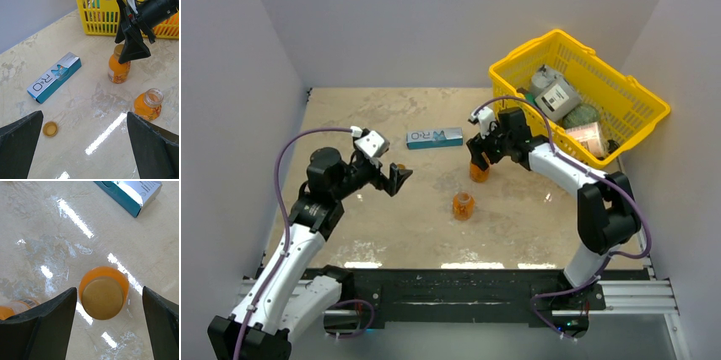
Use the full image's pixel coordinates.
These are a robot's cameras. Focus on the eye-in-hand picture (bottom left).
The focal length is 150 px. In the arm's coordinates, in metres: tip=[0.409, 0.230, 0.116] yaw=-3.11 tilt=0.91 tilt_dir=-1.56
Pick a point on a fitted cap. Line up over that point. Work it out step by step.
Fitted cap: pixel (101, 297)
Where the gripper would land: (108, 290)
Offset right in the image ≈ -0.006 m
Offset up in the image ≈ -0.005 m
Image right, in the arm's axes = (cos(yaw), sin(yaw)) = (cos(-3.11), sin(-3.11)) = (-1.000, -0.032)
Image up, in the arm's axes = (-sin(yaw), cos(yaw)) = (0.032, -1.000)
Move = offset right × image right + offset up × image up = -0.006 × (-1.000, -0.032) + (-0.005) × (0.032, -1.000) = (0.006, 0.005) m
Goal = tip + move = (0.409, 0.230) + (0.006, 0.005) = (0.415, 0.235) m
Distance to move = √(0.006² + 0.005²) = 0.008 m
Already lined up (within 0.02 m)? 0.008 < 0.02, so yes
